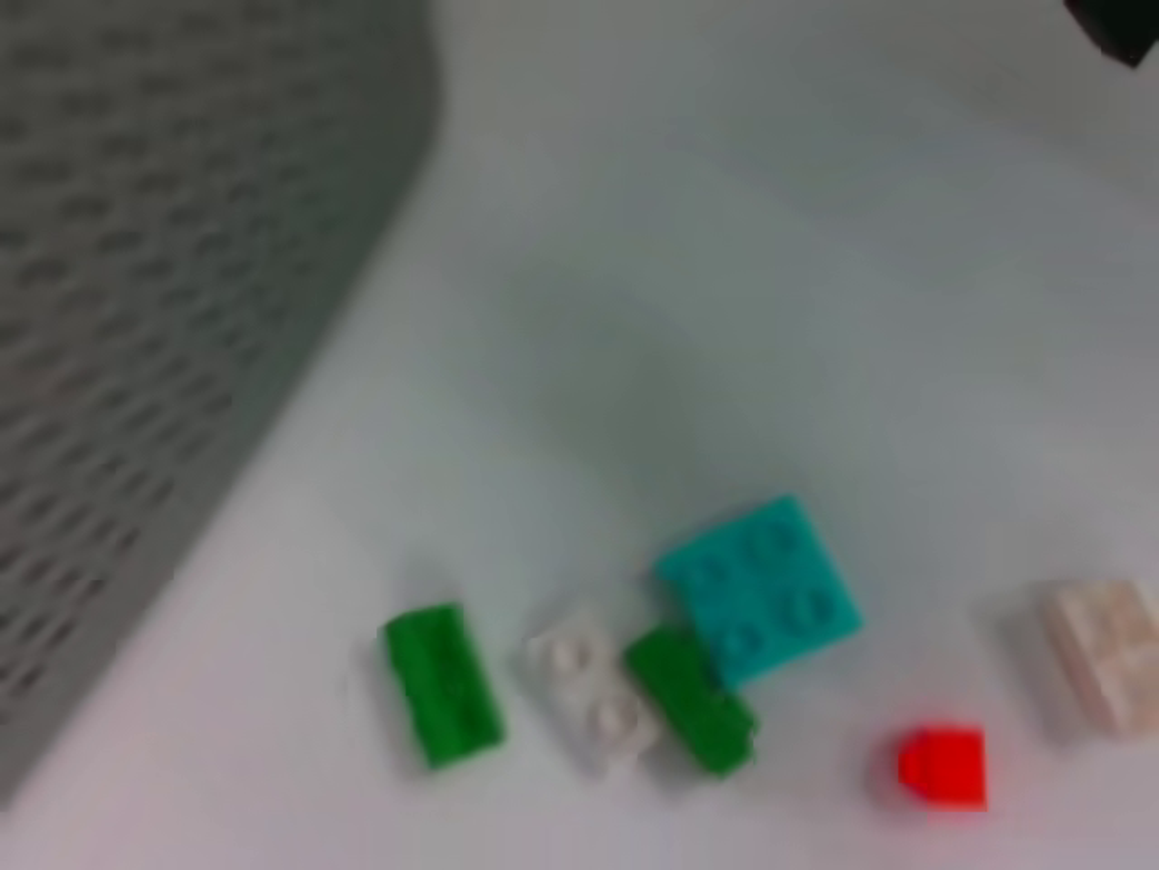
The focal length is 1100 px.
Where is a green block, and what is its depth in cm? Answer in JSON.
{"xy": [428, 647], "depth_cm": 22.0}
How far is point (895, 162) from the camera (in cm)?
24.7
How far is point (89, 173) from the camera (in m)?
0.144
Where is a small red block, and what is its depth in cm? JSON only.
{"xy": [944, 756], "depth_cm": 21.1}
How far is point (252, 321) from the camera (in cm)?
20.3
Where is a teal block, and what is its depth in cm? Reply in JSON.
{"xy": [757, 588], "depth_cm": 22.2}
